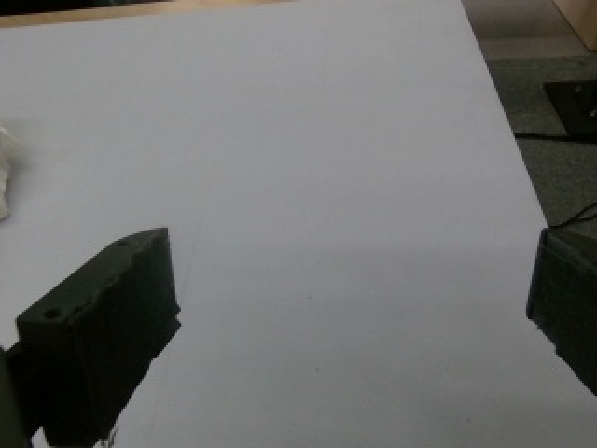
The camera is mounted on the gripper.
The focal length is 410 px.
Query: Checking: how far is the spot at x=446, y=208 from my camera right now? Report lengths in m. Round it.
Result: Approx. 0.18 m
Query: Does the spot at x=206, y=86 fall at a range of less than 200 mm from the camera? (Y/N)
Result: N
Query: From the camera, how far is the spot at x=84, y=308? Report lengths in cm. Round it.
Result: Approx. 6 cm
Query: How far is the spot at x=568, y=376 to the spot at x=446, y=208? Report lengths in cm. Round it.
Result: Approx. 8 cm
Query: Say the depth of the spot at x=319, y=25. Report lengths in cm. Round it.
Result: Approx. 33 cm
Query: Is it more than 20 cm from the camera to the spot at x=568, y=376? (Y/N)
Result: N
